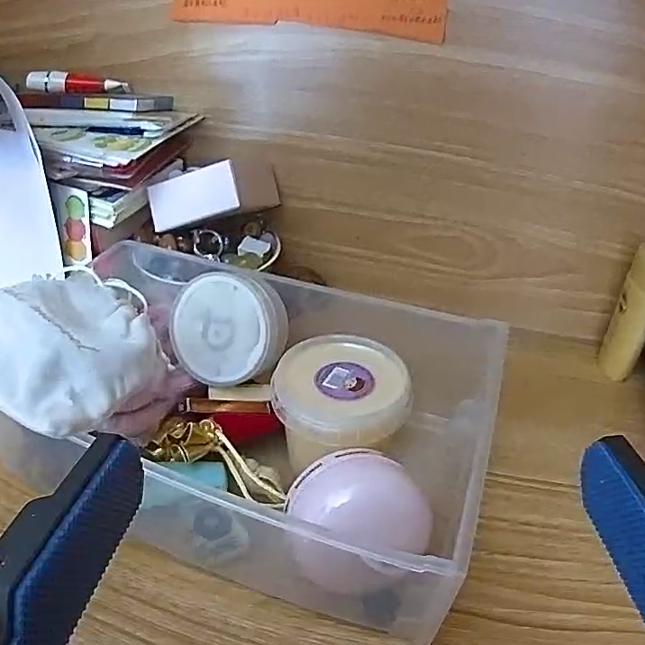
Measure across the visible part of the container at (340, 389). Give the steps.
Actual size ≈ 6.8 cm
Edge pixels: (277, 414), (408, 370)
Size in pixels = √((408 − 277)² + (414 − 370)²) = 138 px
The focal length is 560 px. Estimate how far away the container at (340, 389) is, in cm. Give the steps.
Distance from the camera = focal length × actual size ÷ size in pixels = 560 × 6.8 ÷ 138 = 27.6 cm
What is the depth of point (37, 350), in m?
0.208
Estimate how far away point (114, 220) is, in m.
0.350
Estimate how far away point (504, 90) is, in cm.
35.6
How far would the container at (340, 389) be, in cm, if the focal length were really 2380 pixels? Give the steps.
Distance from the camera = focal length × actual size ÷ size in pixels = 2380 × 6.8 ÷ 138 = 117.3 cm
